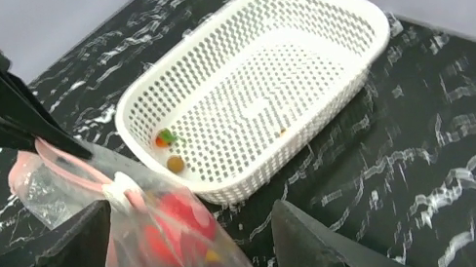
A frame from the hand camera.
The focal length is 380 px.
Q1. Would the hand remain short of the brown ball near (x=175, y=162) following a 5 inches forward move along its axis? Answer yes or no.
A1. yes

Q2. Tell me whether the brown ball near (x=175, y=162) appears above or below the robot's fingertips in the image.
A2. above

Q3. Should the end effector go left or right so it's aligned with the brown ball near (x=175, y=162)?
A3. left

